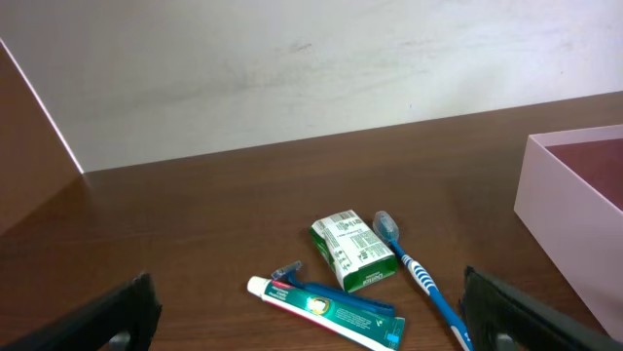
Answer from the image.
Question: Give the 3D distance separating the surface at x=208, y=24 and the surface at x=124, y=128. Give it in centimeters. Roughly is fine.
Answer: 27

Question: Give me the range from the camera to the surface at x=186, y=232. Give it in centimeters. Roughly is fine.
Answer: 43

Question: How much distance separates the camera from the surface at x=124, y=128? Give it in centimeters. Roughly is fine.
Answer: 63

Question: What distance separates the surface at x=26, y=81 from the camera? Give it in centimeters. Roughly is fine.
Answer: 58

